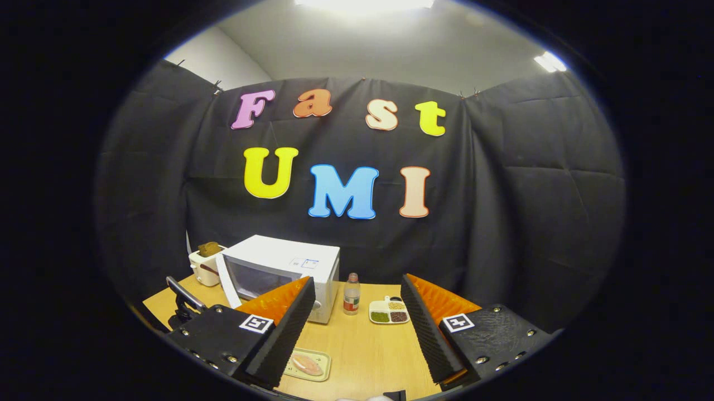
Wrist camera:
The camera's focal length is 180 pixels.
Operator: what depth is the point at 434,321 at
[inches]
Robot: 2.8 in
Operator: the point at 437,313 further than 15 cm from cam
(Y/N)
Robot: N
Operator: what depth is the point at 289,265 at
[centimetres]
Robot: 51.2 cm
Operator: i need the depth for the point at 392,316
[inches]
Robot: 21.2 in
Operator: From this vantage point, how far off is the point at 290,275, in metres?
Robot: 0.475 m
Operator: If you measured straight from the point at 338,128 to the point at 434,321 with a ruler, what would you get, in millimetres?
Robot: 1010 mm
